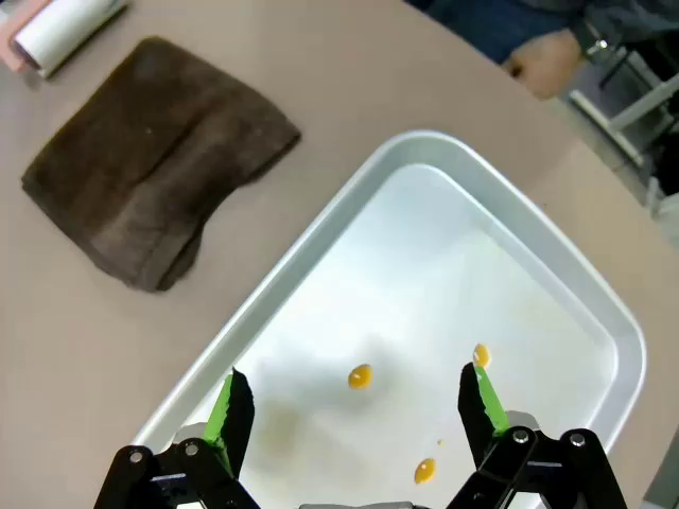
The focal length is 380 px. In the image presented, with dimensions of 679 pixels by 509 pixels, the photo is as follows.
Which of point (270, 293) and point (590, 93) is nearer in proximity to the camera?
point (270, 293)

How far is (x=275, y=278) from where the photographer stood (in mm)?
224

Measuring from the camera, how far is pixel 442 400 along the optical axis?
250mm

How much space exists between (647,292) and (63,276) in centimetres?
50.7

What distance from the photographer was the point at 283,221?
25.8cm

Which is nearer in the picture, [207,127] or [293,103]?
[207,127]

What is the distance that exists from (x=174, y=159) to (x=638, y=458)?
488 mm

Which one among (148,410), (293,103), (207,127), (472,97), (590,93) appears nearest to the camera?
(148,410)

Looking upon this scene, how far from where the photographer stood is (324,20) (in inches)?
11.58

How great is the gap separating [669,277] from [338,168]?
36.5 cm

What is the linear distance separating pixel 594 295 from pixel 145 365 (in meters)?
0.342

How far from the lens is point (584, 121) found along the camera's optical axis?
131.1 centimetres

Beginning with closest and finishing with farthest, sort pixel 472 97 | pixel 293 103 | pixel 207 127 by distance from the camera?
pixel 207 127
pixel 293 103
pixel 472 97

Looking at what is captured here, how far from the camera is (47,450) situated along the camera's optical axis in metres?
0.204

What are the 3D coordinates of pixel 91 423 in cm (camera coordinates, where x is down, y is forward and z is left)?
(11.4, 21.5, 17.2)

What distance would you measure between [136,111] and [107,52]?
9.0 centimetres

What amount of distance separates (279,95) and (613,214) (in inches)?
12.57

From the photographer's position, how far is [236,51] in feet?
0.909

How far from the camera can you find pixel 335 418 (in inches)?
9.37

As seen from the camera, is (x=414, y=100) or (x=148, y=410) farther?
(x=414, y=100)

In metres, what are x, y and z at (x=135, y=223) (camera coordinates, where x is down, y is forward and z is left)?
(-0.024, 0.227, 0.132)

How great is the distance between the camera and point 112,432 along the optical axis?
217 mm

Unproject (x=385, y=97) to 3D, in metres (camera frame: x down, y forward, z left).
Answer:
(-0.130, 0.287, -0.037)
